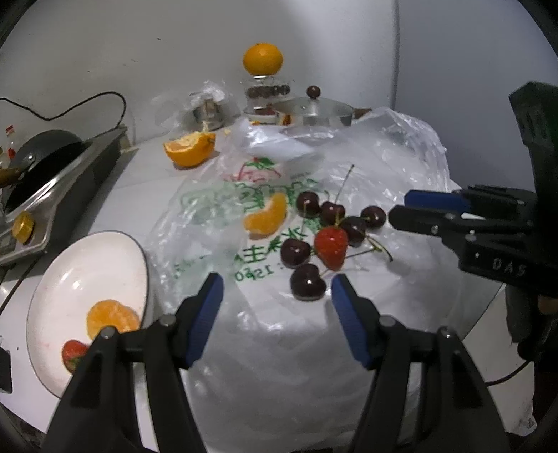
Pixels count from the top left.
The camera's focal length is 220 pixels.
[request] checking depth order, point column 99, row 143 or point column 345, row 291 nearer the camera? Answer in a sentence.
[reply] Point column 345, row 291 sits closer.
[request] Would point column 196, row 166 be more than 30 inches from the camera in this shot? Answer yes or no.
[reply] no
[request] Depth of point column 350, row 220 from the viewer? Answer in a sentence.
[reply] It's about 8.0 inches away.
[request] Please determine whether point column 370, row 166 is closer to the camera than point column 213, row 352. Answer yes or no.
[reply] no
[request] is point column 155, row 201 closer than 20 inches to the camera
Answer yes or no.
[reply] yes
